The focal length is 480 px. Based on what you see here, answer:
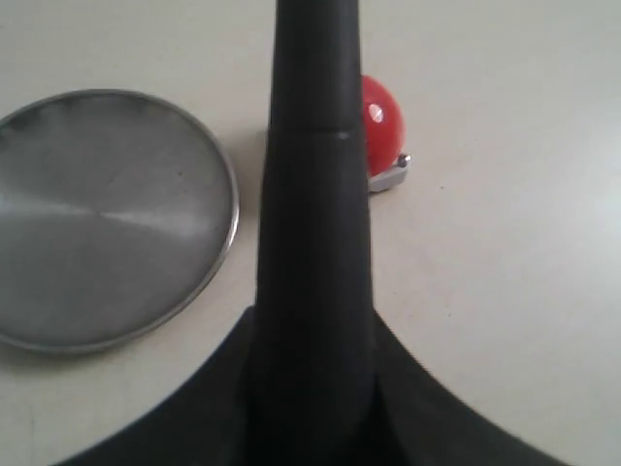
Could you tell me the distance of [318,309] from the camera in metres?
0.072

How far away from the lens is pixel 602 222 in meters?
0.375

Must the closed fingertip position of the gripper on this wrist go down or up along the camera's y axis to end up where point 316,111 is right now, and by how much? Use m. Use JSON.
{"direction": "up", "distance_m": 0.048}

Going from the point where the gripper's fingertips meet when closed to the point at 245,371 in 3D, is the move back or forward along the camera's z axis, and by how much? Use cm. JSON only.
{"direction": "back", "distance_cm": 3.7}

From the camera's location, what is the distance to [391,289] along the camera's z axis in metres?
0.340

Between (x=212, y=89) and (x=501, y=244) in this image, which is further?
(x=212, y=89)

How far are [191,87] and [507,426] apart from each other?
345mm

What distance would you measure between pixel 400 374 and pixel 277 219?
33 mm

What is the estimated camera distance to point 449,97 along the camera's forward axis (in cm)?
41.9

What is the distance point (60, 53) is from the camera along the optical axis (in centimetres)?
41.2

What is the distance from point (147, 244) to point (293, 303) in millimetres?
291

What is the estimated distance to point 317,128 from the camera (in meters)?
0.075

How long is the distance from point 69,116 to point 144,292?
15.2 centimetres

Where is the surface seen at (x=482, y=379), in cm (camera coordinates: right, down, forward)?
(11.5, 11.1, 31.8)

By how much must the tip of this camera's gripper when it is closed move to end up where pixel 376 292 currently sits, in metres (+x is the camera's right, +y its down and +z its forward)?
(0.047, 0.026, 0.219)

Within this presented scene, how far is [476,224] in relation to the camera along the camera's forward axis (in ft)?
1.203

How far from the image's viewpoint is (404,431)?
6.4 centimetres

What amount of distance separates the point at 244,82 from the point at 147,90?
80mm

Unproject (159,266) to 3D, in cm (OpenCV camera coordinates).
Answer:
(-10.4, 3.8, 33.3)

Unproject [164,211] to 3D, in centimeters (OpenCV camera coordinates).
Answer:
(-10.6, 0.0, 35.2)

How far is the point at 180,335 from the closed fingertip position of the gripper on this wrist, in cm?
22.1

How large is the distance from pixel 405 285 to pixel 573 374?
12.3 centimetres

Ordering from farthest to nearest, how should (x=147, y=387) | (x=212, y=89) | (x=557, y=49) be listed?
(x=557, y=49) > (x=212, y=89) > (x=147, y=387)

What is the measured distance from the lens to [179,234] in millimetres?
344

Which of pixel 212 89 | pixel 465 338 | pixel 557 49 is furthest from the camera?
pixel 557 49

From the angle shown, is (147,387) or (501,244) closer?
(147,387)

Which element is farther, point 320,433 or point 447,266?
point 447,266
